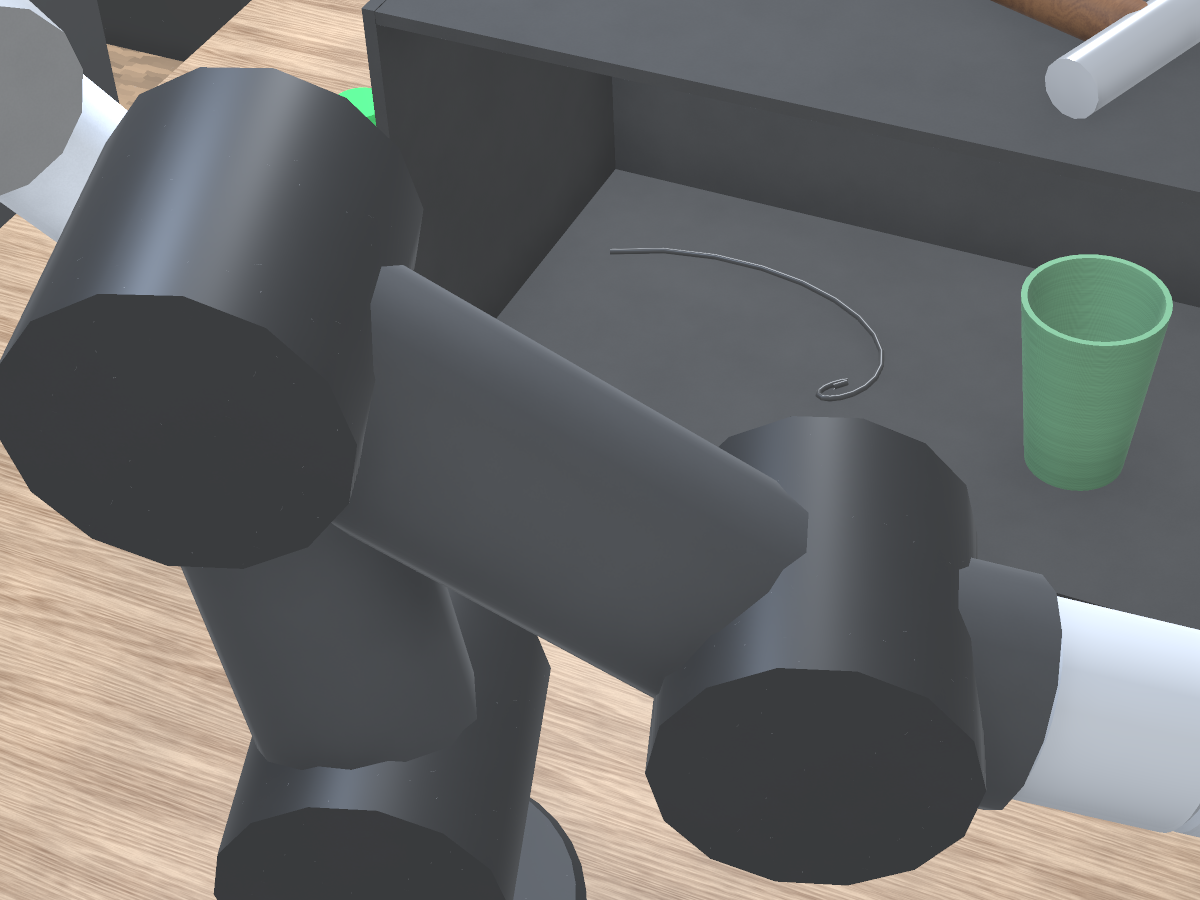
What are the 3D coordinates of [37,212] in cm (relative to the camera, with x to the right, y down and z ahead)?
(-23.4, -9.9, 90.4)

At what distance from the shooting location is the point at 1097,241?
118.4cm

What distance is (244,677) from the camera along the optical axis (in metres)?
0.742

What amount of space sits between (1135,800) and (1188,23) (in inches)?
14.01

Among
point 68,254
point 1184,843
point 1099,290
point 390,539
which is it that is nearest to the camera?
point 68,254

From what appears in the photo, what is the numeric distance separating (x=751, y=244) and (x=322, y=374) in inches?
25.77

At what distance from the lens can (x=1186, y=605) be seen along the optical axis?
1.017 metres

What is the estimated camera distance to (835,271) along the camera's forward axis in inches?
47.98

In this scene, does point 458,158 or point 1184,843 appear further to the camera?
point 458,158

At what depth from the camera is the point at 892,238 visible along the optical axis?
1.240 metres

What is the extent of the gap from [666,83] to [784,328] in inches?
10.69

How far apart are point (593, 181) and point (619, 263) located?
6.9 cm

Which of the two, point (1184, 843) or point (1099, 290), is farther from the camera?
point (1099, 290)

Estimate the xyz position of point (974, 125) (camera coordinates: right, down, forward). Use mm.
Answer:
(155, -134, 897)

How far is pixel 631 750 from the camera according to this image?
973 millimetres

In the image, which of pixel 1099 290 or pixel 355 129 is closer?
pixel 355 129

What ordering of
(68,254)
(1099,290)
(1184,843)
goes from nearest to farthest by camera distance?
1. (68,254)
2. (1184,843)
3. (1099,290)

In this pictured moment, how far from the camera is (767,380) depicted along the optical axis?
3.774 ft

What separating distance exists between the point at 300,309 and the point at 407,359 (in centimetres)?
4.7

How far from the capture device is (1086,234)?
1.185m

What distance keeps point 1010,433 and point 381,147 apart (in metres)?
0.511

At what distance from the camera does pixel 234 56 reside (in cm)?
142.7

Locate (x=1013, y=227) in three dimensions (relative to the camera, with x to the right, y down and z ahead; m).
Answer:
(0.229, -0.123, 1.203)
